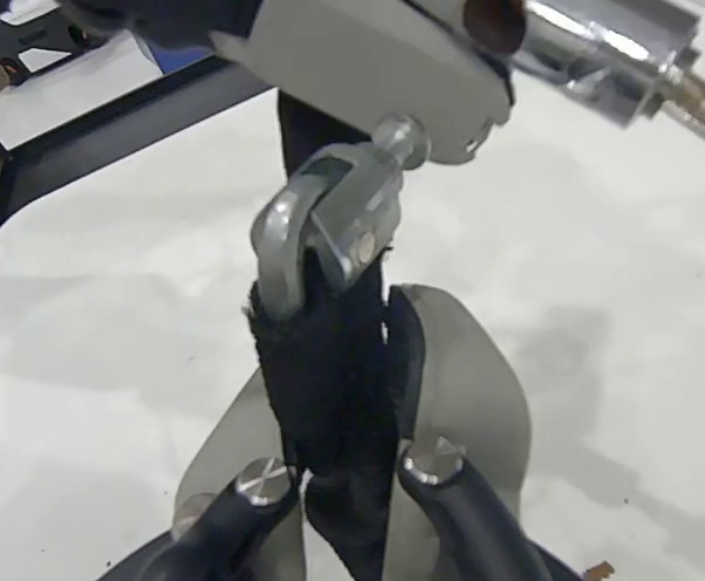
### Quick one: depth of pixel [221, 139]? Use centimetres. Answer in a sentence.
From the lens, pixel [221, 139] is about 49.1 cm away.

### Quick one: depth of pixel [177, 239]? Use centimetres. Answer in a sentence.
From the lens, pixel [177, 239] is about 40.7 cm away.

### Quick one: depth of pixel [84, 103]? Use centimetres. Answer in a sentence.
From the lens, pixel [84, 103] is about 256.3 cm away.

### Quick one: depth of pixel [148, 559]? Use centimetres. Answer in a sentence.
From the lens, pixel [148, 559] is about 7.5 cm away.

